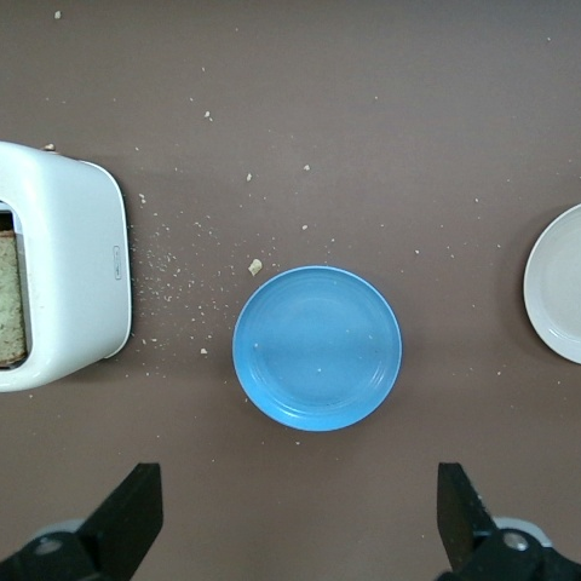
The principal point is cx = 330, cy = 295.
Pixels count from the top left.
Q1. To reach the toaster, what x, y, z offset in m should be added to the fingertip position? Axes are the camera's: x right, y down, z forward.
A1. (-0.233, -0.145, 0.257)

